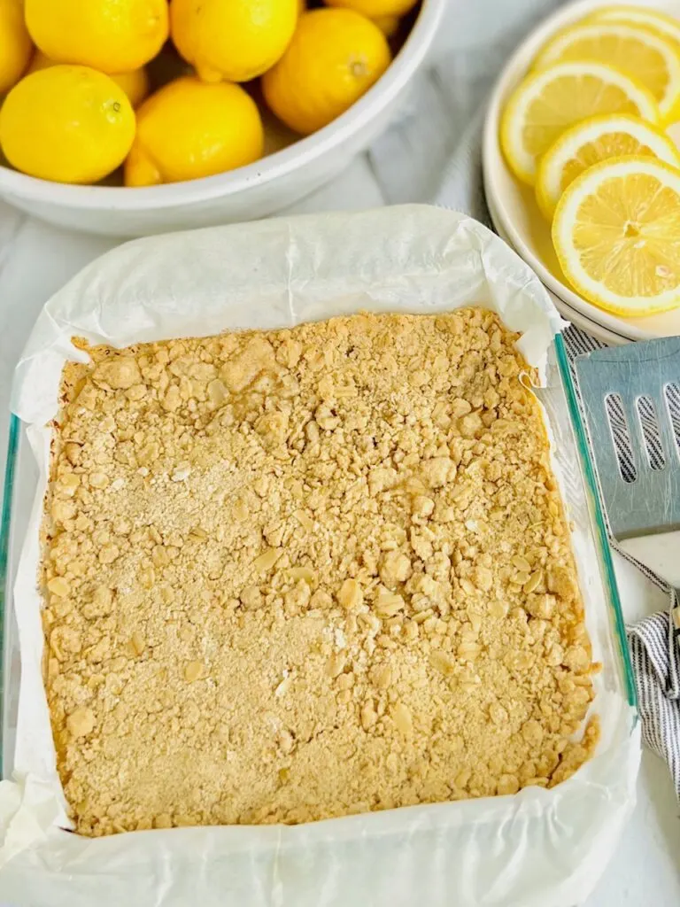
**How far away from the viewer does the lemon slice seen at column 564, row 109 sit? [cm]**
about 62.9cm

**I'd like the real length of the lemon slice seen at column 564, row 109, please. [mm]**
about 63mm

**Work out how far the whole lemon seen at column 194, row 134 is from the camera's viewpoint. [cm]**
about 59.3cm

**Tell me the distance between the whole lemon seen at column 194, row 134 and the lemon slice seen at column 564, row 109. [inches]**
about 6.4in

